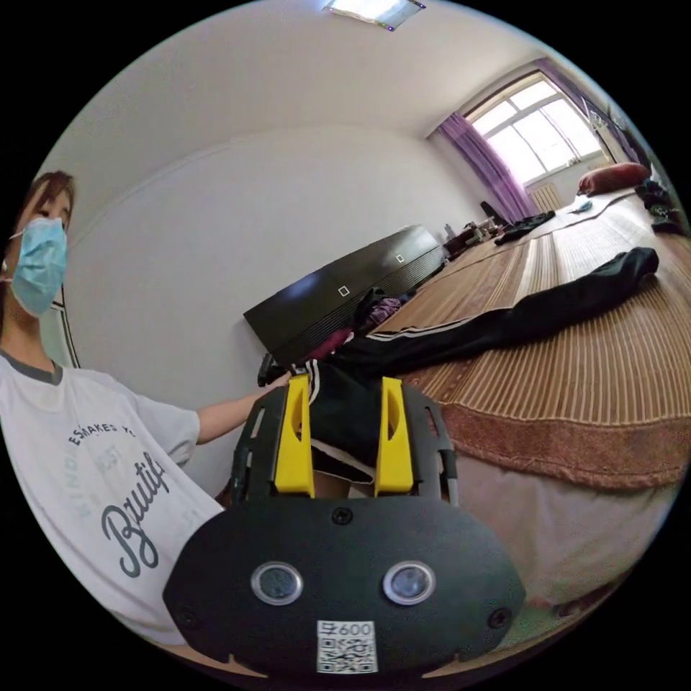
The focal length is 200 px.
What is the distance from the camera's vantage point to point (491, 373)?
28.1 cm

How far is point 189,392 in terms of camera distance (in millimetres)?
1350

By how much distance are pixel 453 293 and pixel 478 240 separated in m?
1.924

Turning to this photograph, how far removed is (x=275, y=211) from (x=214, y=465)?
2445mm

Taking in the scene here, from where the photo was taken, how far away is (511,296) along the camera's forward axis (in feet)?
1.428

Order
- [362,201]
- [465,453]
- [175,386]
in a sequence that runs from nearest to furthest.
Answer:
[465,453] → [175,386] → [362,201]

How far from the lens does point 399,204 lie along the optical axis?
2203 mm

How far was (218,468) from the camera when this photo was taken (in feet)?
4.789

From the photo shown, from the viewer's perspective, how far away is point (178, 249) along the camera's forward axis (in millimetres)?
1347

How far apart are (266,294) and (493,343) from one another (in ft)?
5.413

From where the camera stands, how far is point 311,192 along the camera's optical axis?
179.9 cm

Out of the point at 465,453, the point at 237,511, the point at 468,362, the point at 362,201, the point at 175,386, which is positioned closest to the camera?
the point at 237,511

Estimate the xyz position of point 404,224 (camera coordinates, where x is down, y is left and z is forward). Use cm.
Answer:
(-161.6, -78.7, 218.6)

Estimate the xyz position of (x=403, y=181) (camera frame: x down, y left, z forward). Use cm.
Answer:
(-253.9, -91.6, 228.6)

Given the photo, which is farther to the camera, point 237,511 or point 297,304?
point 297,304

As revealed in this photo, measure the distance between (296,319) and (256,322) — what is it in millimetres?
311

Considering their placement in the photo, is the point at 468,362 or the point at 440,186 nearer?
the point at 468,362

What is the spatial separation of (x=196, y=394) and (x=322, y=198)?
227.6 cm

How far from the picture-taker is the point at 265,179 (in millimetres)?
1628

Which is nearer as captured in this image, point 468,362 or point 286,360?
point 468,362

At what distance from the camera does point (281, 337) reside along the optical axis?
1.507m

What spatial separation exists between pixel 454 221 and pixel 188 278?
12.046 ft

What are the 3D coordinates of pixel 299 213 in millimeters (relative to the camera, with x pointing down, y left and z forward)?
(-1406, 424, 1742)
